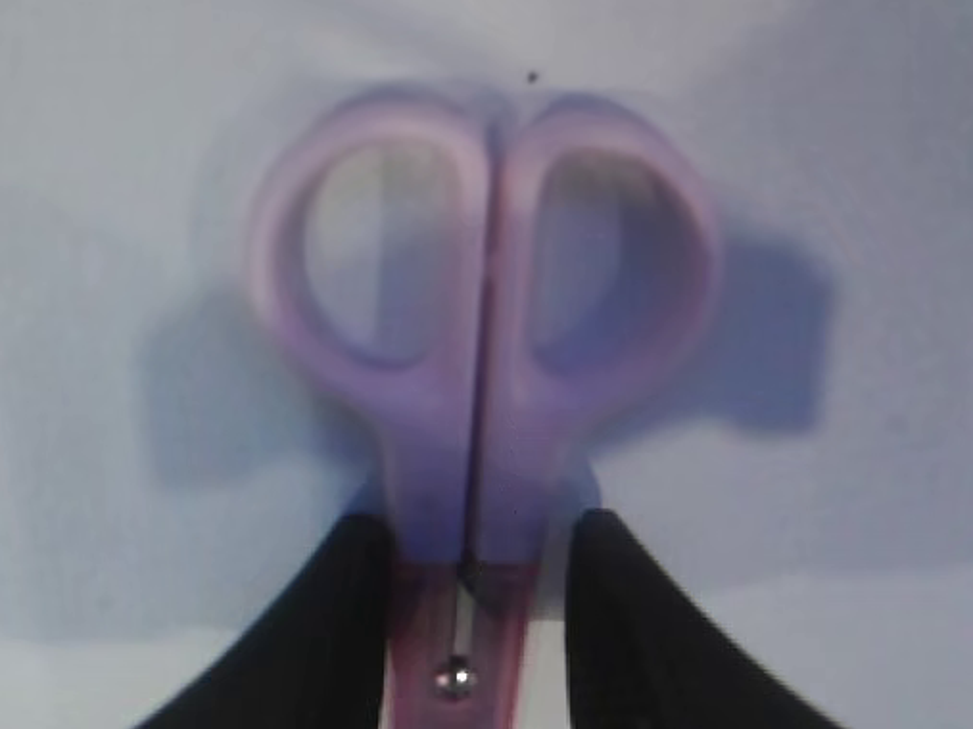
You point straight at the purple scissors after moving 0.0 centimetres to the right and 2.2 centimetres up.
